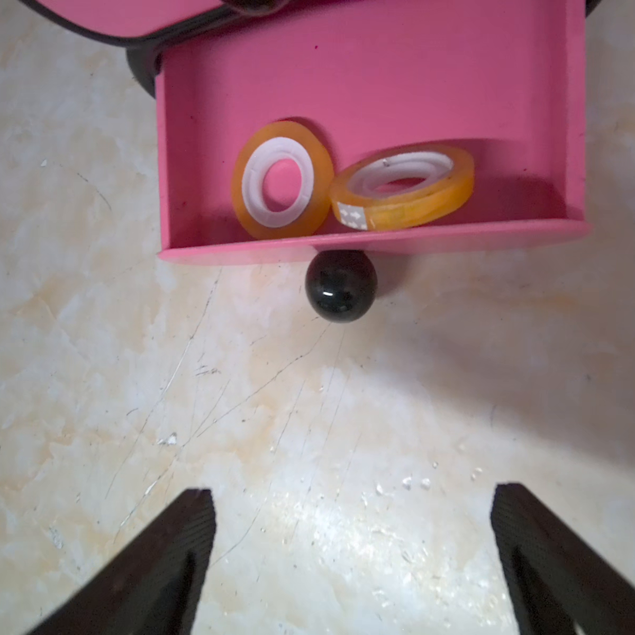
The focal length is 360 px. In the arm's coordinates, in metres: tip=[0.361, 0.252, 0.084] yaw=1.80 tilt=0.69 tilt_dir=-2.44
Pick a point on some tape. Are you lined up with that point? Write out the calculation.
Tape: at (368, 208)
Going straight down, the gripper lands at: (404, 456)
Offset right in the picture ≈ 0.001 m
Offset up in the picture ≈ 0.086 m
Picture right, in the arm's axes = (cos(yaw), sin(yaw)) = (cos(1.80), sin(1.80)) = (-0.227, 0.974)
Picture up, in the arm's axes = (-sin(yaw), cos(yaw)) = (-0.974, -0.227)
Move = offset right * picture right + offset up * picture up = 0.001 * (-0.227, 0.974) + 0.086 * (-0.974, -0.227) = (-0.084, -0.019) m
Target = tip + move = (0.361, 0.252) + (-0.084, -0.019) = (0.277, 0.233) m
Distance to move = sqrt((-0.084)^2 + (-0.019)^2) = 0.086 m
Lined up (within 0.02 m)? 0.086 >= 0.02, so no
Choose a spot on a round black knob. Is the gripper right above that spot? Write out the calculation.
Round black knob: at (339, 274)
Going straight down, the gripper lands at: (404, 456)
Offset right in the picture ≈ -0.016 m
Offset up in the picture ≈ 0.071 m
Picture right, in the arm's axes = (cos(yaw), sin(yaw)) = (cos(1.80), sin(1.80)) = (-0.227, 0.974)
Picture up, in the arm's axes = (-sin(yaw), cos(yaw)) = (-0.974, -0.227)
Move = offset right * picture right + offset up * picture up = -0.016 * (-0.227, 0.974) + 0.071 * (-0.974, -0.227) = (-0.066, -0.032) m
Target = tip + move = (0.361, 0.252) + (-0.066, -0.032) = (0.295, 0.220) m
Distance to move = sqrt((-0.066)^2 + (-0.032)^2) = 0.073 m
Lined up (within 0.02 m)? 0.073 >= 0.02, so no
